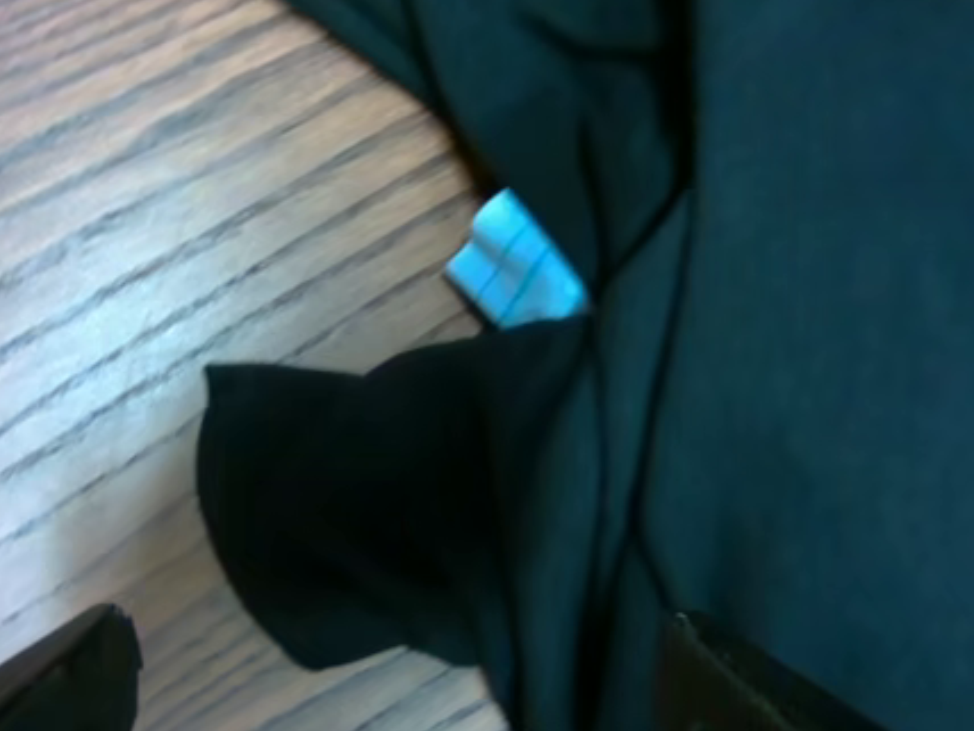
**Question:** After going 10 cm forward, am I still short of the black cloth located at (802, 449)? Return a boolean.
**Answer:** False

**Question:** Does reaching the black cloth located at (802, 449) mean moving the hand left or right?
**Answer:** Right

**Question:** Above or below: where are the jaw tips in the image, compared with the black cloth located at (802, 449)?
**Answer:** Below

